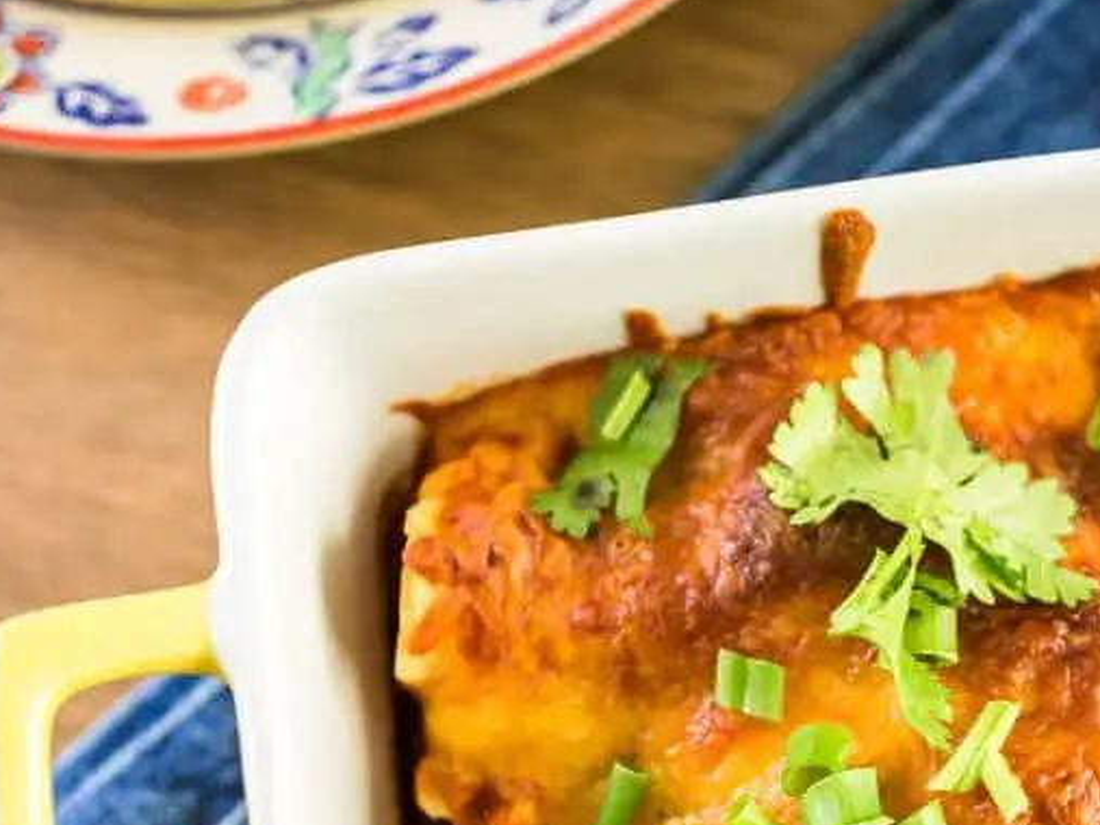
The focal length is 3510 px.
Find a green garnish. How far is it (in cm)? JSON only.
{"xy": [927, 513], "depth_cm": 44.5}
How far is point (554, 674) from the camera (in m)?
0.454
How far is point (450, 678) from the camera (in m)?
0.451
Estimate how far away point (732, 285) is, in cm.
45.6
